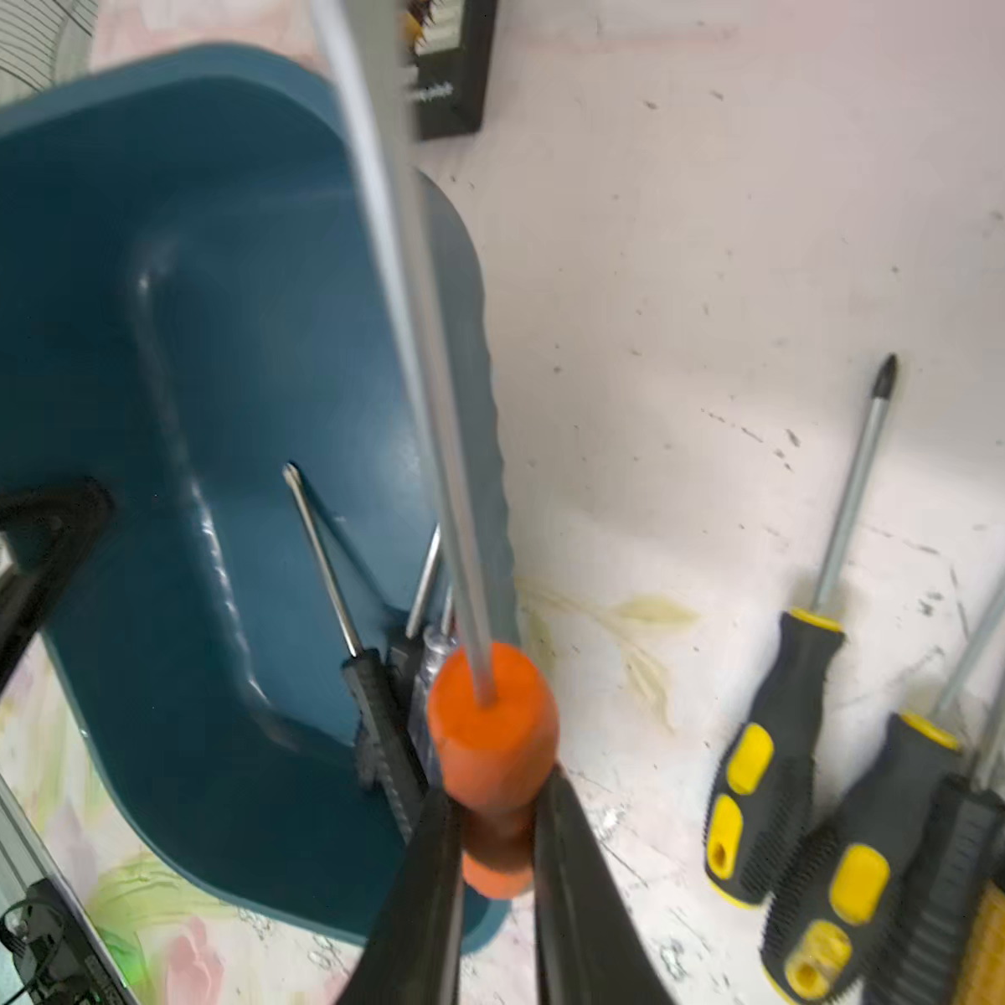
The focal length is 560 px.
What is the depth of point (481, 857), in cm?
8.7
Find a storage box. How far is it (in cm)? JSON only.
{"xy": [60, 261], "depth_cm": 18.6}
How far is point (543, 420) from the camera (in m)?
0.222
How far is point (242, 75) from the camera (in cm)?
11.7
